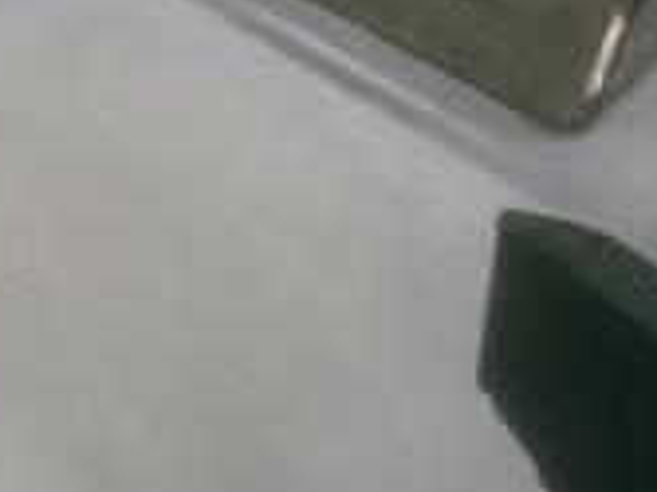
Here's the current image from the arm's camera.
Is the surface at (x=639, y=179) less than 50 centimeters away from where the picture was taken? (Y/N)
Y

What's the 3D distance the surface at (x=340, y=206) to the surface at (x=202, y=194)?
3.8 centimeters

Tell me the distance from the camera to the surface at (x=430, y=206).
24.1 centimeters

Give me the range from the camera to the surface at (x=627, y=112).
27.0 centimeters

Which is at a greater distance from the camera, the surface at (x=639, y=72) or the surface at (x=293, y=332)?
the surface at (x=639, y=72)

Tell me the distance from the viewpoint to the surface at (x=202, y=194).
23.7 centimeters

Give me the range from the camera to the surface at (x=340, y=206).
23.9 centimeters

